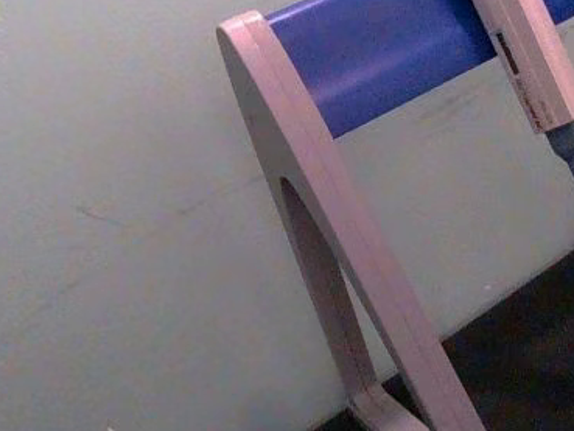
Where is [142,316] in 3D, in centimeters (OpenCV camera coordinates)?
(-9.7, 6.7, 42.3)

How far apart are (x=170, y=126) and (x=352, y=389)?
21.4 centimetres

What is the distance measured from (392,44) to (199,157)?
175 mm

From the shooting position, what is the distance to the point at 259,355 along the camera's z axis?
0.46 meters

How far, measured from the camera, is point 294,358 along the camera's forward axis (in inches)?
18.32

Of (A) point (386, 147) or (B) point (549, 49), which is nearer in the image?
(B) point (549, 49)

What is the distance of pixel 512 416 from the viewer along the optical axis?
1.243 feet

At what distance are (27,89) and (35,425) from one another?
0.22 m

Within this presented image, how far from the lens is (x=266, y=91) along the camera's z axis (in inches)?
10.77

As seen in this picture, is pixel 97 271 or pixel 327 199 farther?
pixel 97 271

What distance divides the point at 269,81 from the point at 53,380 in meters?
0.26

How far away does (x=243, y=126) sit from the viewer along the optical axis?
0.43 m

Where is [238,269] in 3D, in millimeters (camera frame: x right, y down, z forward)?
(-34, 38, 442)

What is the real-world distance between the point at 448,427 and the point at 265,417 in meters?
0.21

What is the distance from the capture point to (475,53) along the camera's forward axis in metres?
0.30

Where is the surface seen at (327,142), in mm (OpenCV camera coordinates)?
(19, -34, 278)

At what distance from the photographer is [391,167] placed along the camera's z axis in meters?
0.46

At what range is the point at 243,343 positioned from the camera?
451 mm

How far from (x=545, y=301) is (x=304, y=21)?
30.5cm

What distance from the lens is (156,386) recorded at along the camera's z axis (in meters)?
0.43

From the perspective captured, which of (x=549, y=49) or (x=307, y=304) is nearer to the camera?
(x=549, y=49)
